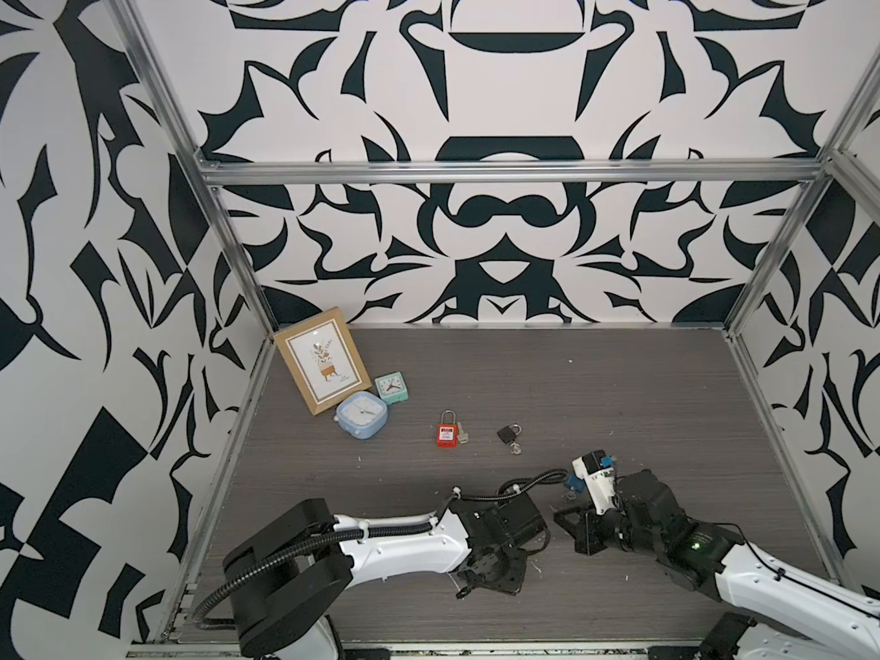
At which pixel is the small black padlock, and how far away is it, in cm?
(508, 434), 103.4 cm
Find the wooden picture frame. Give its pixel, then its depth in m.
(325, 363), 1.050 m
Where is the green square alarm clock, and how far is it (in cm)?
(392, 388), 109.1 cm
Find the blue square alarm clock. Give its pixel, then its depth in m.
(362, 415), 1.025 m
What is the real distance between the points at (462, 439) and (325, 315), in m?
0.388
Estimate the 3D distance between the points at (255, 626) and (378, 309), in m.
0.902
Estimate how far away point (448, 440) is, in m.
1.009
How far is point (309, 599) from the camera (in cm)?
43.7
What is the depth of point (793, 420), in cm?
106.3
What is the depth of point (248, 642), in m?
0.436
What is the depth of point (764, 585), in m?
0.540
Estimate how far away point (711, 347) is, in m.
1.260
